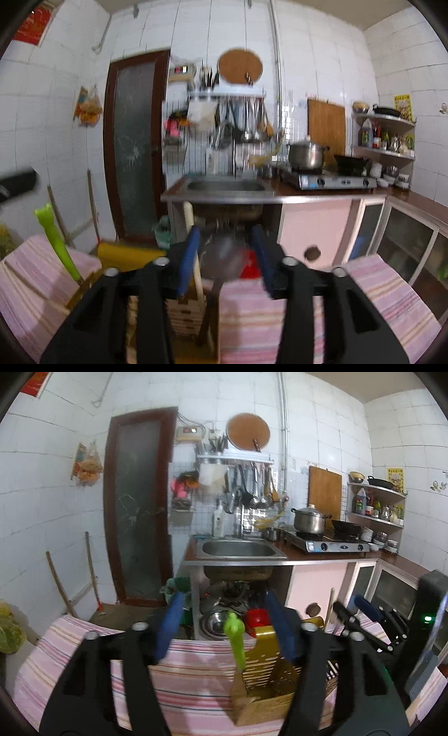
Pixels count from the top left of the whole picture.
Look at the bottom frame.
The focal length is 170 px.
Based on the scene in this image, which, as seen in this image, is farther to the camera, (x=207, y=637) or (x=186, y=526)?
(x=186, y=526)

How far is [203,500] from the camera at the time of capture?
132.0 centimetres

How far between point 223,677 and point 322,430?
1.990 meters

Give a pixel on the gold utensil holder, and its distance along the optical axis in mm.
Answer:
[263, 674], 215 mm

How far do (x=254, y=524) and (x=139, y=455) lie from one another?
1144 mm

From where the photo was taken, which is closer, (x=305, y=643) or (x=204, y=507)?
(x=305, y=643)

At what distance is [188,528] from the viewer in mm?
1378

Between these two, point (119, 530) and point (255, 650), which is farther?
point (119, 530)

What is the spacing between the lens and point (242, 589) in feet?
4.530

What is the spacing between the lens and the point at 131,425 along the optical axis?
1.063 metres

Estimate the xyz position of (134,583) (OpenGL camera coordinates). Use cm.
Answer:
(-87.3, -32.1, -151.1)

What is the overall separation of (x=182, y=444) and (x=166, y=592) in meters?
1.155

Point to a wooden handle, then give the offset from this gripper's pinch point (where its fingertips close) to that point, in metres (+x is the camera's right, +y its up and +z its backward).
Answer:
(330, 607), offset (0.144, -0.042, -0.062)

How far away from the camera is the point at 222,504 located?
1.300m

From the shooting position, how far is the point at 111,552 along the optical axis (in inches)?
54.32

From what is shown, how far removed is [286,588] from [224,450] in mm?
1095

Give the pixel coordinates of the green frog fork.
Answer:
(236, 641)

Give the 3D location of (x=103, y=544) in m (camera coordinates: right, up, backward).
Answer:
(-1.135, 0.054, -1.341)

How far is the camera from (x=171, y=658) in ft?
0.969

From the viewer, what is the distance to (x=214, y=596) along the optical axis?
134.3cm

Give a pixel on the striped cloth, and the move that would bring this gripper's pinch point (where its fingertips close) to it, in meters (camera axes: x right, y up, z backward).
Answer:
[182, 679], offset (-0.076, -0.205, -0.116)
